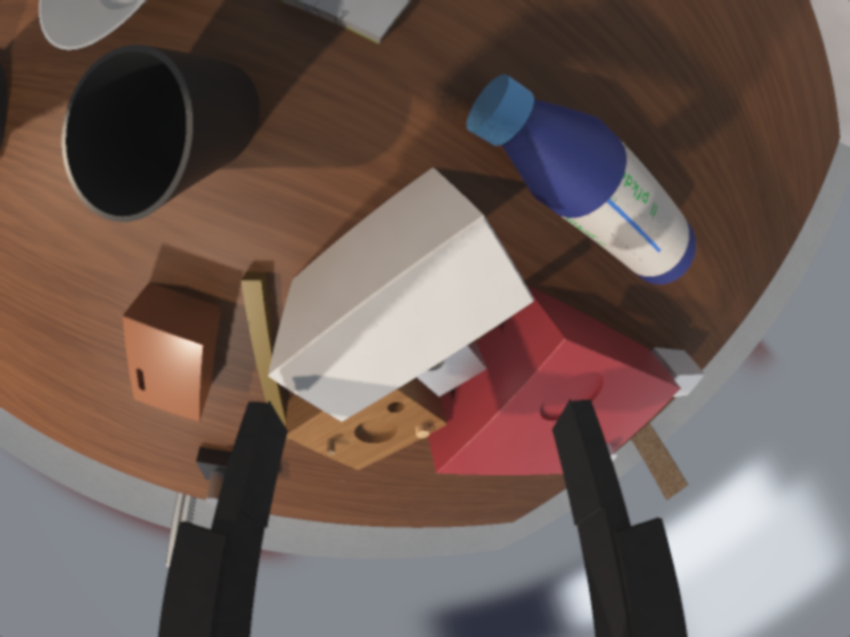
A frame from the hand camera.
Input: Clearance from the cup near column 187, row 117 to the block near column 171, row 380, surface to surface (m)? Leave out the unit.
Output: 0.078
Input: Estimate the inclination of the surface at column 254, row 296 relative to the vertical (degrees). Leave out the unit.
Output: 90
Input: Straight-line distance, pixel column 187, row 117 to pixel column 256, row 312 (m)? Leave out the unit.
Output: 0.127
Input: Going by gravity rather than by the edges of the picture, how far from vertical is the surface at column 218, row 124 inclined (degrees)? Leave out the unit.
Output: 0
